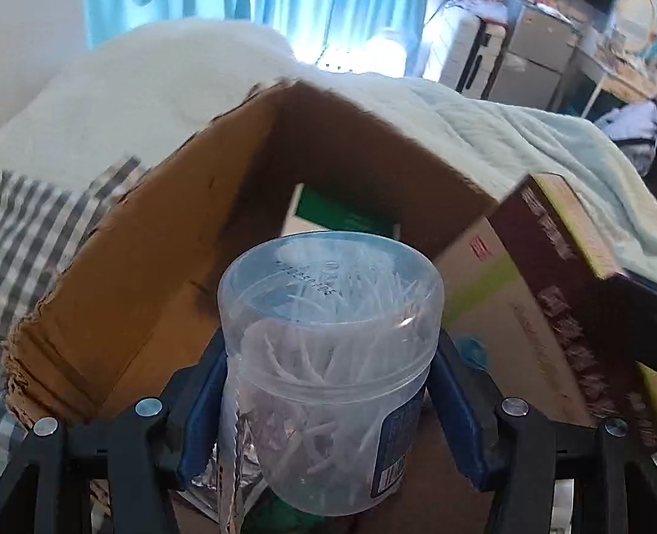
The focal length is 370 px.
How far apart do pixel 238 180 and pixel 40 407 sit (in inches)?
8.36

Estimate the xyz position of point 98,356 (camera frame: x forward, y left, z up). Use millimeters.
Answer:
(182, 132, -54)

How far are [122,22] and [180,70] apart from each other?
1.856 ft

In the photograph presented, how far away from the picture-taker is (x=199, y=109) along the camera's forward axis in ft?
1.42

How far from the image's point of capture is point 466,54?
1.57m

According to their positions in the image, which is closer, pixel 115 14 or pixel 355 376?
pixel 355 376

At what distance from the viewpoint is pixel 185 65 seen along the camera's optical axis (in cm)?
46.8

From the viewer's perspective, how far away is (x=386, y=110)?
21.63 inches

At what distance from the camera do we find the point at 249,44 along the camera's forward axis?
0.53 metres

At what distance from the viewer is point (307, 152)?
0.29 meters

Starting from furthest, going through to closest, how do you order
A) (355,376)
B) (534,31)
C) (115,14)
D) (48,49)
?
(534,31)
(115,14)
(48,49)
(355,376)

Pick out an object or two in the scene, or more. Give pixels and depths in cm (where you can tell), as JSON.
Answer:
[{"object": "green-and-white carton", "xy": [344, 219], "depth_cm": 28.4}, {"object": "cardboard box", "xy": [200, 248]}]

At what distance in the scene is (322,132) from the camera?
0.887 ft

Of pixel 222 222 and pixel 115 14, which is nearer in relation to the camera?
pixel 222 222

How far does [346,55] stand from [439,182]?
1.93 m

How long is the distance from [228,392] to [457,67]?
1999mm

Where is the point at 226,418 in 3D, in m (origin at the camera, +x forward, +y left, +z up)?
(0.088, 0.026, -0.039)

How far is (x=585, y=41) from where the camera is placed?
1571 mm
